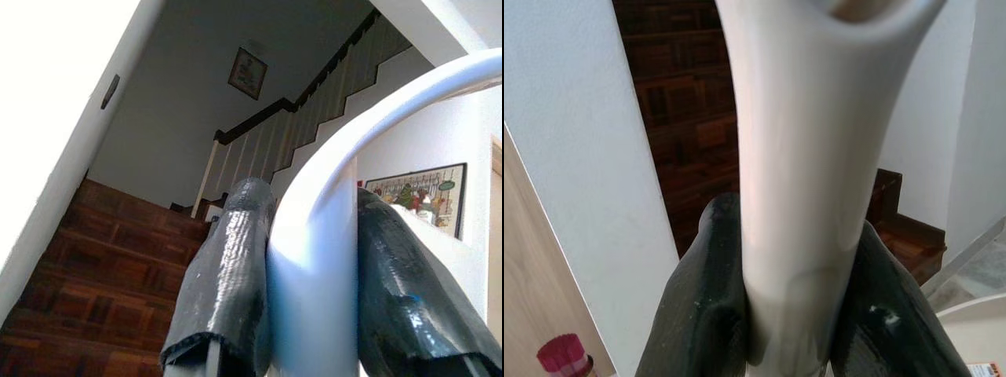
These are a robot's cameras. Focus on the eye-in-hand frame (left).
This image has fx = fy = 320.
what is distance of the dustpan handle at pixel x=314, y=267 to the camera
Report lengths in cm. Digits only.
6

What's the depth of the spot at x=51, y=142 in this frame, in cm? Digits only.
60

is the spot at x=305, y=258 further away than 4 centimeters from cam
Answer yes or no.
yes

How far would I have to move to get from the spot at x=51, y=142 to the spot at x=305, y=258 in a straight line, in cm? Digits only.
67

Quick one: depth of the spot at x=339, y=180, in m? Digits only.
0.07

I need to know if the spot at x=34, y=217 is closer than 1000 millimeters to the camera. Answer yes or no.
yes

